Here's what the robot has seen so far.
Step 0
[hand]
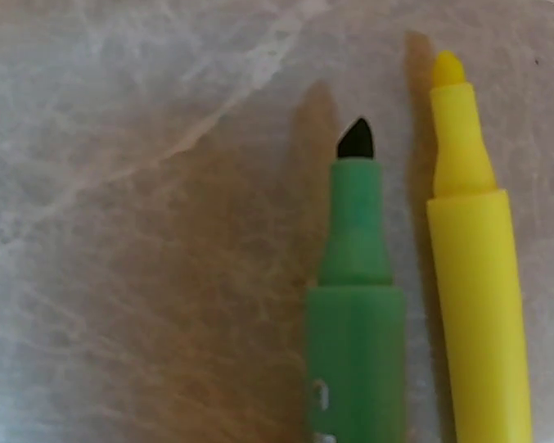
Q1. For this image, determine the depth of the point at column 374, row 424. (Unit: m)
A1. 0.074 meters

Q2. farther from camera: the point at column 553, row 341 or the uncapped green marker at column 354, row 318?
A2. the point at column 553, row 341

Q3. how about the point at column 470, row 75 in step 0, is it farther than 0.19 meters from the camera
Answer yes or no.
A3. no

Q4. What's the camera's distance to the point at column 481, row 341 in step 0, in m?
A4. 0.090 meters

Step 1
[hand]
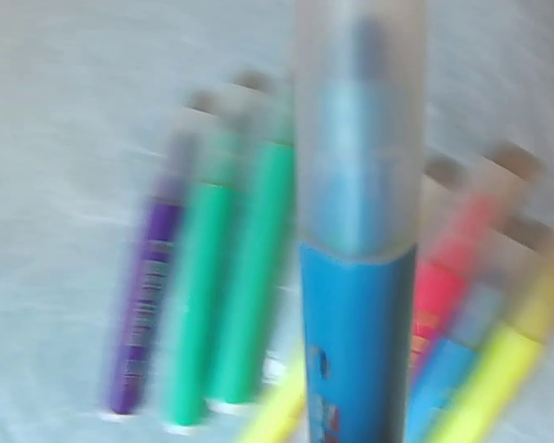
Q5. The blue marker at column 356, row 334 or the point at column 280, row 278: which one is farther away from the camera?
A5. the point at column 280, row 278

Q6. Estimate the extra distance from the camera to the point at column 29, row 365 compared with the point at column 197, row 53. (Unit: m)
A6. 0.042 meters

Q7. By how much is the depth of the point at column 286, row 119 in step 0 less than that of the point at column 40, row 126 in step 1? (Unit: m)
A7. 0.148 meters

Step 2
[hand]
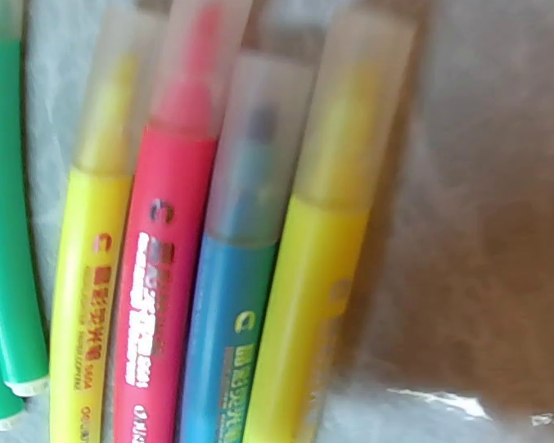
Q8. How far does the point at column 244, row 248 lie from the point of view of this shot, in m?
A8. 0.108 meters

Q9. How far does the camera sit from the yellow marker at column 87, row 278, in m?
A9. 0.122 meters

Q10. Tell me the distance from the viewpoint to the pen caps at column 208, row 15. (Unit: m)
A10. 0.106 meters

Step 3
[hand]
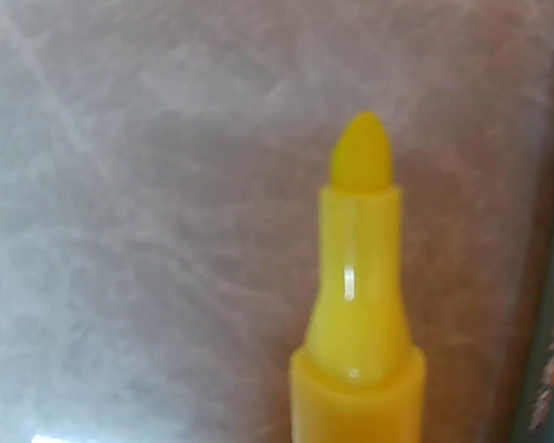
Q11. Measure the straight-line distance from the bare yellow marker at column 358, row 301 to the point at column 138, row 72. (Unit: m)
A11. 0.064 meters

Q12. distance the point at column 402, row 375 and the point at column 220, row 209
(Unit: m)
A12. 0.050 meters

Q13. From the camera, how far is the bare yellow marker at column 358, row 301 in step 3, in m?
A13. 0.054 meters

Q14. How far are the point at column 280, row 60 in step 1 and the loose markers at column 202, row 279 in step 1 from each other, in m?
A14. 0.083 meters

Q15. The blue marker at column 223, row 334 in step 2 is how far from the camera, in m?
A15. 0.112 meters

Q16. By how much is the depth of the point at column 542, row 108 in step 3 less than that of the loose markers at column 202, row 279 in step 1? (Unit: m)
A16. 0.107 meters

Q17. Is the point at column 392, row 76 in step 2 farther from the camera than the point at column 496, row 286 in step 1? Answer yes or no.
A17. no

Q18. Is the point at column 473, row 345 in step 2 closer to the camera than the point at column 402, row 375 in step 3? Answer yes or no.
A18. no

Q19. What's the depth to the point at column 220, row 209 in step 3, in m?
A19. 0.095 meters

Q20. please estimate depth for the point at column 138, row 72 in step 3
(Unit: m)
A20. 0.096 meters

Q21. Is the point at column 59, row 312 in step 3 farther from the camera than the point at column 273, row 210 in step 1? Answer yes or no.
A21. no

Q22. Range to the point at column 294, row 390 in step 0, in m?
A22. 0.096 meters

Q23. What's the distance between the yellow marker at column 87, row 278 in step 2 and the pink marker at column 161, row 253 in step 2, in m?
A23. 0.024 meters

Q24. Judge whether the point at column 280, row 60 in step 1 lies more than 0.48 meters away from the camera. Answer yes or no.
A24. no

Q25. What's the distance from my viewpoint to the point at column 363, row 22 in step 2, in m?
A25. 0.100 meters

